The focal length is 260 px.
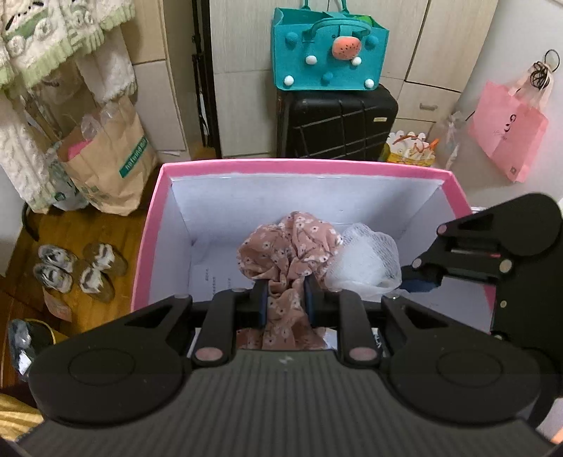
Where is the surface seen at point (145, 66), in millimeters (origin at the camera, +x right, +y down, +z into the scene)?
(-484, -530, 721)

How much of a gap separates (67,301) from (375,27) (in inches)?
53.42

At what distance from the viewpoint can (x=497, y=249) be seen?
10.5 cm

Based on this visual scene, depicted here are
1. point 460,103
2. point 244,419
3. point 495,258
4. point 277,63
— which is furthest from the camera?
point 460,103

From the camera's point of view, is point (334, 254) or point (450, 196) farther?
point (450, 196)

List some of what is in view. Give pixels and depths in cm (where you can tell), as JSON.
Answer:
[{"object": "pink floral cloth", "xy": [289, 246], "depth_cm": 14.4}, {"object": "puff", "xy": [366, 260]}, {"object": "teal felt bag", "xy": [327, 52], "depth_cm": 53.6}, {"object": "black suitcase", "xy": [337, 123], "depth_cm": 68.1}, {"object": "brown paper bag", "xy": [108, 165], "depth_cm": 65.8}, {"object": "pink box", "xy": [151, 225], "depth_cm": 12.7}]

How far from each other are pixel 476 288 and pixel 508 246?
50mm

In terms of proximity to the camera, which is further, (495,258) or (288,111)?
(288,111)

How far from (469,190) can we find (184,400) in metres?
1.216

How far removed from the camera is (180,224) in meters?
0.183

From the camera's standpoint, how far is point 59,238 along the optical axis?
857 millimetres

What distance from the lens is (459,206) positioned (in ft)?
0.506

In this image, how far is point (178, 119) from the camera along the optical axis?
0.939 metres

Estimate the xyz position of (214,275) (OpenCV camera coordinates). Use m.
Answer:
(-0.058, 0.048, 0.210)

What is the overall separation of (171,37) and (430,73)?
95.3 cm

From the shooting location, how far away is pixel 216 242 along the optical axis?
0.216 metres

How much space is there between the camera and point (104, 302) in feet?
2.521

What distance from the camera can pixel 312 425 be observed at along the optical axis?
1.38 inches
